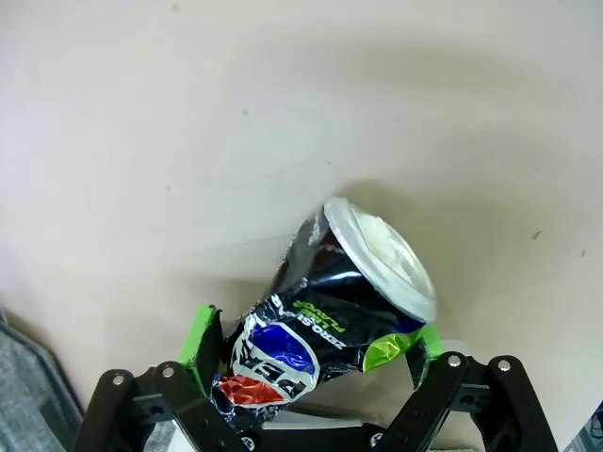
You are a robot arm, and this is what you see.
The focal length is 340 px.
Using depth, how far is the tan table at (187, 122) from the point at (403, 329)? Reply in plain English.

Around 5in.

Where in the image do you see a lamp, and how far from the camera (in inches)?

No lamp in view, so I can't say.

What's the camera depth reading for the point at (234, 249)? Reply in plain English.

I'd say 6in.

